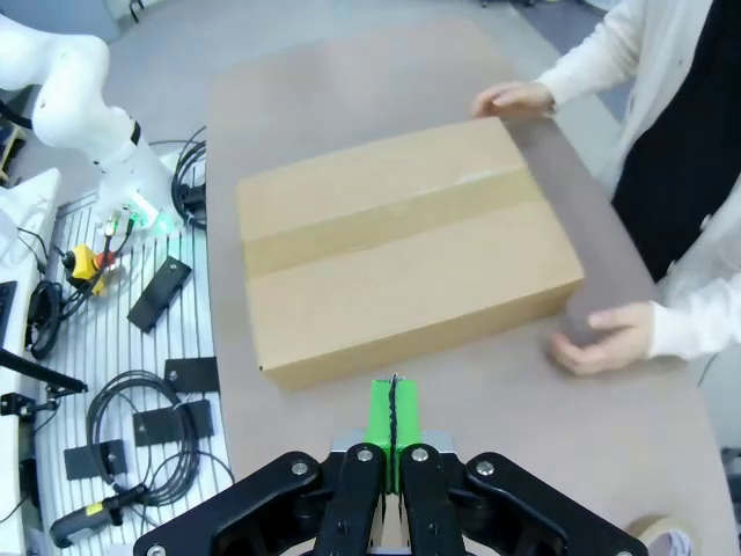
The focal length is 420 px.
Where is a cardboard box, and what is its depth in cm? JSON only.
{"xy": [400, 248], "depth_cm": 43.2}
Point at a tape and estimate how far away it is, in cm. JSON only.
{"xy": [667, 535], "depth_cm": 32.7}
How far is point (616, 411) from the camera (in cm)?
43.2
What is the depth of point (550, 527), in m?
0.076
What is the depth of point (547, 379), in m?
0.460
